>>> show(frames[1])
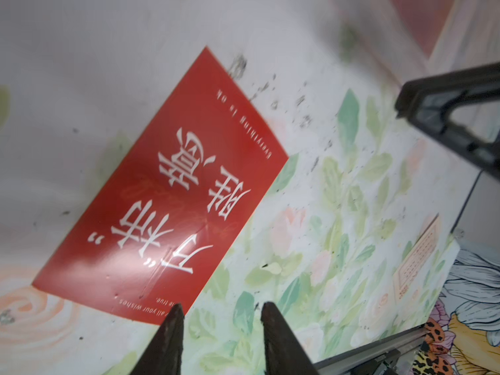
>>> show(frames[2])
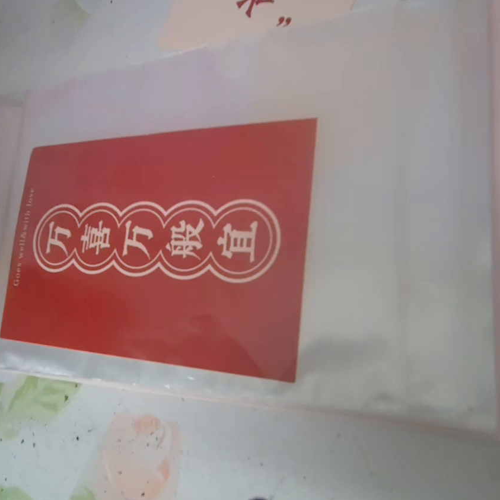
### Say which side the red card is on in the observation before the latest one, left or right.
Left

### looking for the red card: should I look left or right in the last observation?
Left

